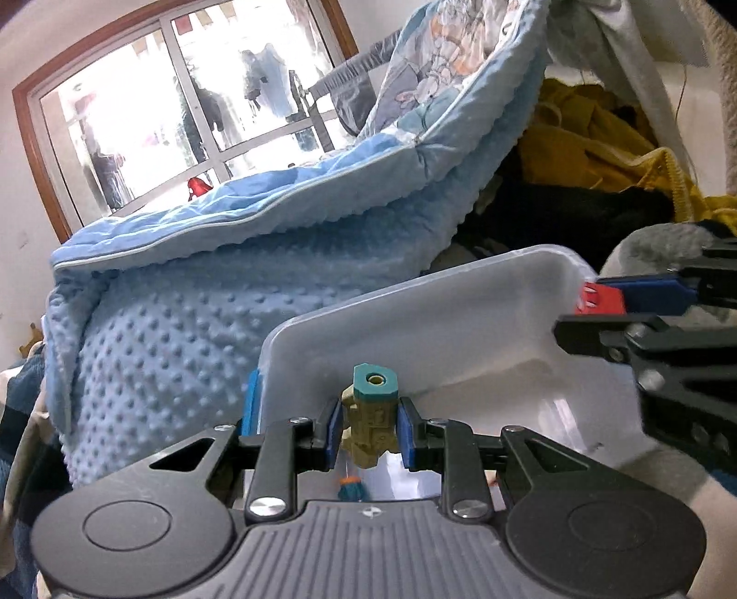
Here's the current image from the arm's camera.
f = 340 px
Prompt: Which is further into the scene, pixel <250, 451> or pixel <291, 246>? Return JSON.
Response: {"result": "pixel <291, 246>"}

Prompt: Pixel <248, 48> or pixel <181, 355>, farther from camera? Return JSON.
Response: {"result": "pixel <248, 48>"}

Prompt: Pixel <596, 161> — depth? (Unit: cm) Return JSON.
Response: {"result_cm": 33.8}

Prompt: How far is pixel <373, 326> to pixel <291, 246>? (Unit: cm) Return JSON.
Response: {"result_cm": 11.8}

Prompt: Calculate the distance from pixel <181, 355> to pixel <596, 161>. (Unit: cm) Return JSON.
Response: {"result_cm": 53.5}

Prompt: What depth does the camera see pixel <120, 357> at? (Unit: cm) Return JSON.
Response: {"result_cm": 27.1}

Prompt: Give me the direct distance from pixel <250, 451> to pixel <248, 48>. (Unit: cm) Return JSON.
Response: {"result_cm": 282.8}

